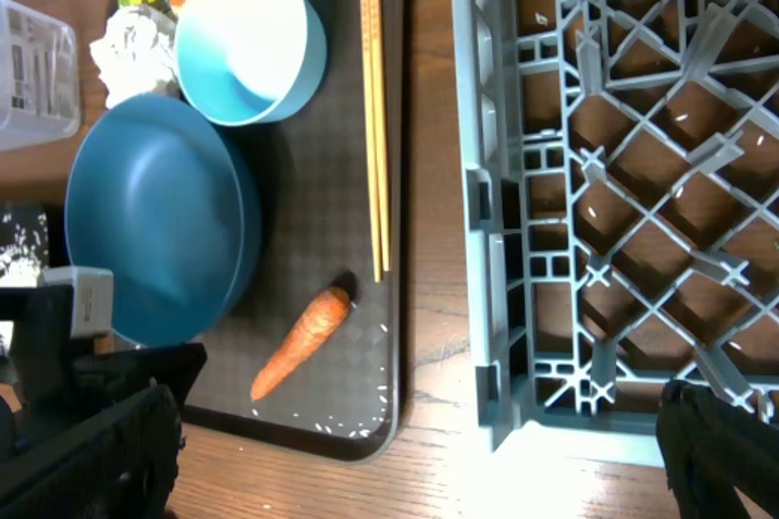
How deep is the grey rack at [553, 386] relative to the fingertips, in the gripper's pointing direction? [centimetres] 17.4
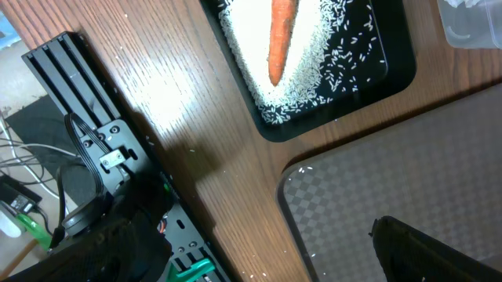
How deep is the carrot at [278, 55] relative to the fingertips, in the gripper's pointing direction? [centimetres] 22.6
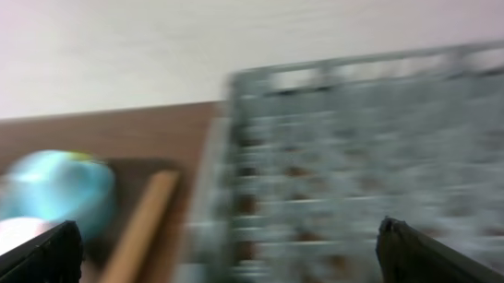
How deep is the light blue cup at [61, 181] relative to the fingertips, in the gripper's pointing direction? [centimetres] 20.6
